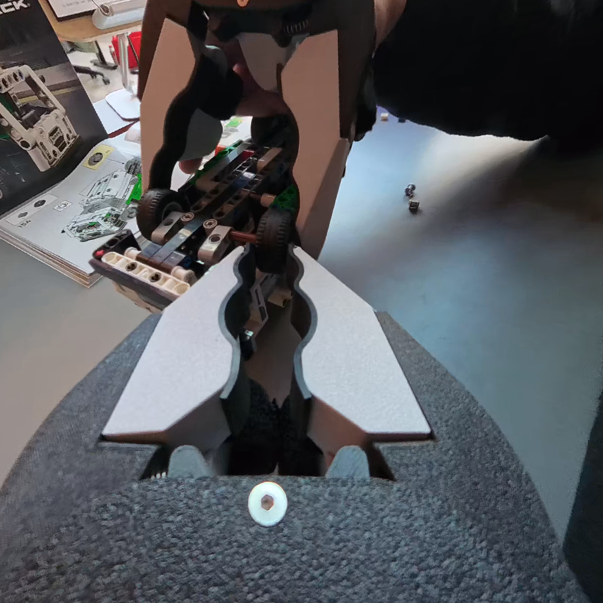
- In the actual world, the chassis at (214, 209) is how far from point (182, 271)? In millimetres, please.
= 48
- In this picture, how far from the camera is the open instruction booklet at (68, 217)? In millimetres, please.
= 305
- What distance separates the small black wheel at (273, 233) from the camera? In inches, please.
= 5
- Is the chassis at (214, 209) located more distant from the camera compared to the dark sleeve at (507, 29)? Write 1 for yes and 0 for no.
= 0
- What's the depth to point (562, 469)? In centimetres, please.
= 17
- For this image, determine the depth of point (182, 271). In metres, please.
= 0.14
